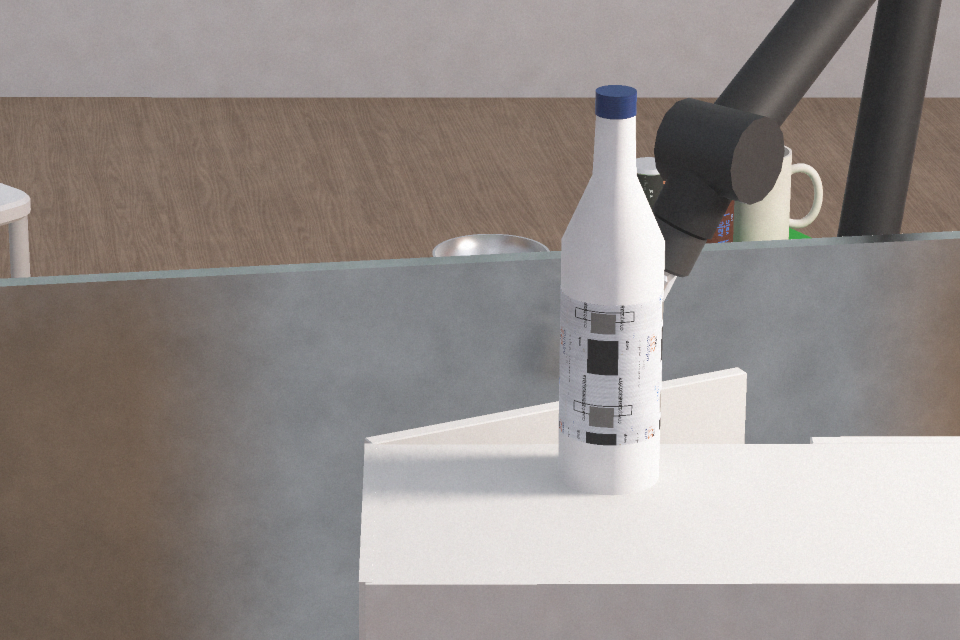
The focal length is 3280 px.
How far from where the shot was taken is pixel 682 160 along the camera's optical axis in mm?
2776

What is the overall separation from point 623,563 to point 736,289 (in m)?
0.64

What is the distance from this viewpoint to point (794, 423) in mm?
2970

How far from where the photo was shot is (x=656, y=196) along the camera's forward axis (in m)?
3.56

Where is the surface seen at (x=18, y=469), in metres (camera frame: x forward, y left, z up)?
(2.864, 0.403, -0.131)

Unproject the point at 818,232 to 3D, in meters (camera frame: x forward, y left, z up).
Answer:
(5.991, -0.618, 0.160)

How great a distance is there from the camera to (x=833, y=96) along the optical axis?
679.2cm

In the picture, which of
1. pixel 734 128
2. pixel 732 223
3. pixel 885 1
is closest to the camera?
pixel 734 128

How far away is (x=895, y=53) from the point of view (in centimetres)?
306.7

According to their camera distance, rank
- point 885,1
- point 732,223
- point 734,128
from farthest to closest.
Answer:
point 732,223
point 885,1
point 734,128

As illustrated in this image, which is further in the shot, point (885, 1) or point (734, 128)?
point (885, 1)

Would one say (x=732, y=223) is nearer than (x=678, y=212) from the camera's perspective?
No

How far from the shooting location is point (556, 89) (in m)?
6.78

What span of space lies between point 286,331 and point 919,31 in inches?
26.58

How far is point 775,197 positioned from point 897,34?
2.048ft

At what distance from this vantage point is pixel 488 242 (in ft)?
11.99

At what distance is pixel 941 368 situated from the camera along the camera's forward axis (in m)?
2.98

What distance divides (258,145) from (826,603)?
425.9 centimetres

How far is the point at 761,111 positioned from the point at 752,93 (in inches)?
0.73

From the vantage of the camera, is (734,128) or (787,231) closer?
(734,128)

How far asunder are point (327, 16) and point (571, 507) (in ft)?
14.39

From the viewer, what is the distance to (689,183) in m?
2.78

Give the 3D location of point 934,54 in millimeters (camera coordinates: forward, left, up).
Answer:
(6764, -938, 548)
